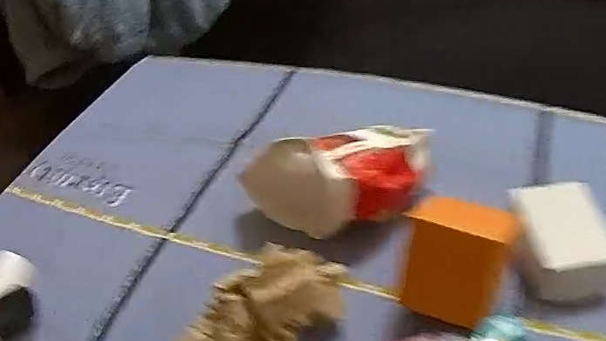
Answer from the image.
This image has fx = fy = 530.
To lose sight of the white box near (569, 240) as quickly as possible by panning, which way should the camera go, left or right?
(1) right
(2) left
2
To slide the white box near (569, 240) toward the centre of the photo, which side of it should I push, right or left?
(1) left
(2) right
2
